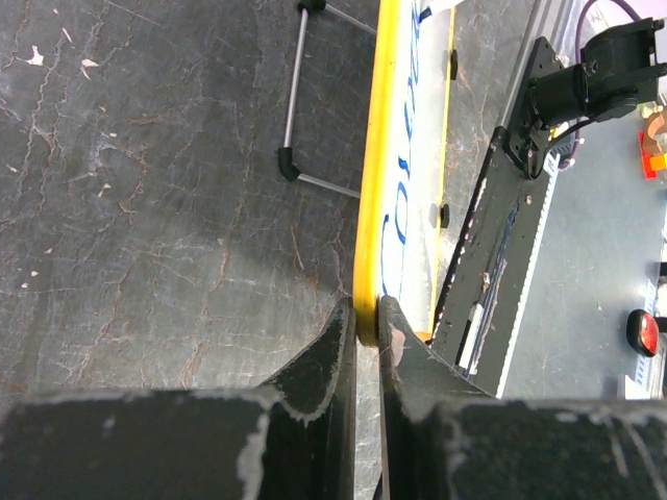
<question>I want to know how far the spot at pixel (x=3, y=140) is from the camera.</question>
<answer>About 25.0 centimetres from the camera.</answer>
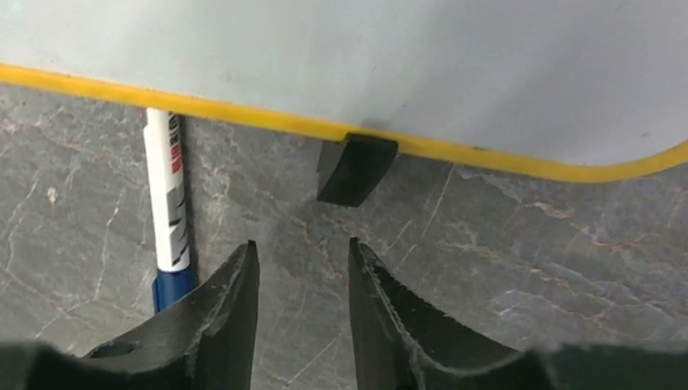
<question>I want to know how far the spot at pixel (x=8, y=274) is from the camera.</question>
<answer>About 16.0 centimetres from the camera.</answer>
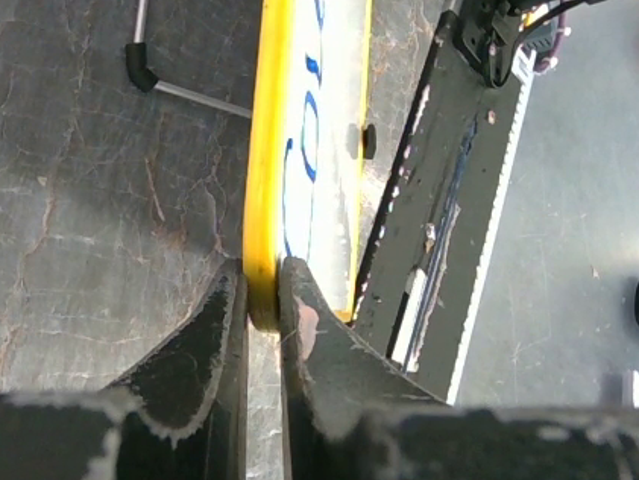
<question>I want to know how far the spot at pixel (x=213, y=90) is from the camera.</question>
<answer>About 36.1 centimetres from the camera.</answer>
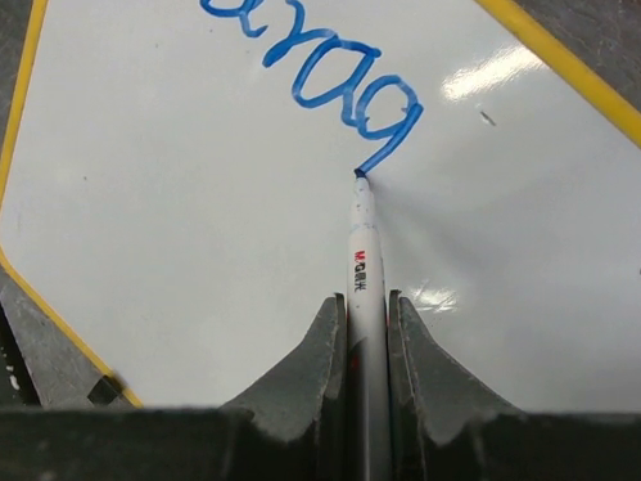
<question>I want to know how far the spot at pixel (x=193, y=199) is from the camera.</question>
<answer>About 23.3 centimetres from the camera.</answer>
